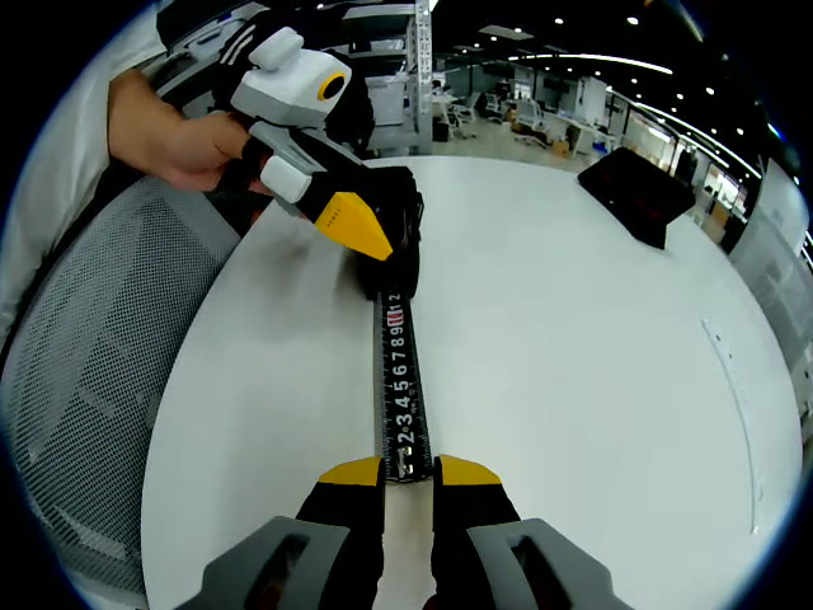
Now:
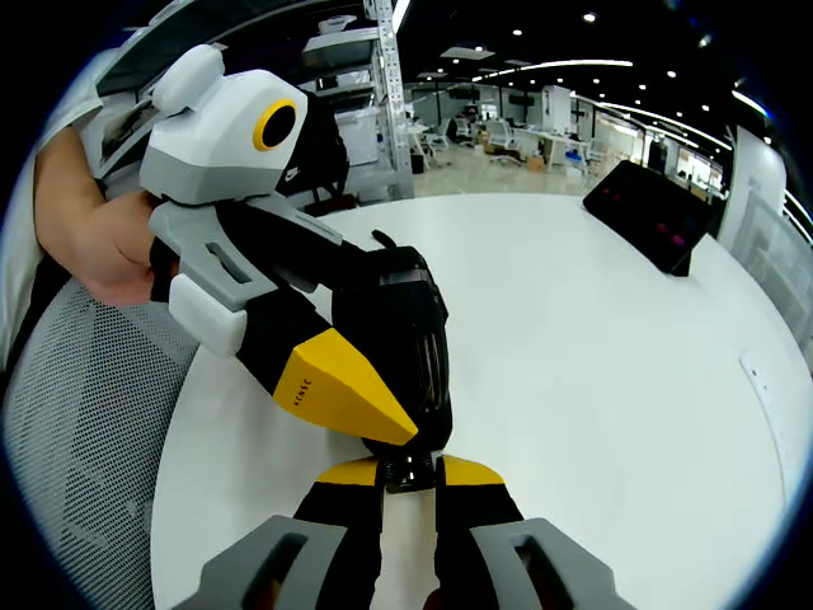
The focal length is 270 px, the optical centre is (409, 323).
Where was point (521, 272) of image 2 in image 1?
[502, 213]
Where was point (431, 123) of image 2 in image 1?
[461, 95]
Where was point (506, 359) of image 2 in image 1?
[475, 259]
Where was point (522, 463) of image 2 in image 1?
[475, 320]
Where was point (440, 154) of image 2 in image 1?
[466, 125]
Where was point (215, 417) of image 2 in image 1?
[249, 285]
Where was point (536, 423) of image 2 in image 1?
[490, 299]
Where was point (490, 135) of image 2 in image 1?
[519, 114]
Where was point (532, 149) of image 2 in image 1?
[560, 134]
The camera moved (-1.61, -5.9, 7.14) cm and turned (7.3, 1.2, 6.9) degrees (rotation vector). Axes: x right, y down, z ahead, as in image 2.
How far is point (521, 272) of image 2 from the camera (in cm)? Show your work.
In image 1: (502, 213)
Lens distortion: too large to triangulate
Depth by eye ≈ 24.4 cm
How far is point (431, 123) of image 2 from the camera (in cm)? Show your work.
In image 1: (461, 95)
Lens distortion: too large to triangulate
Depth by eye ≈ 427.1 cm
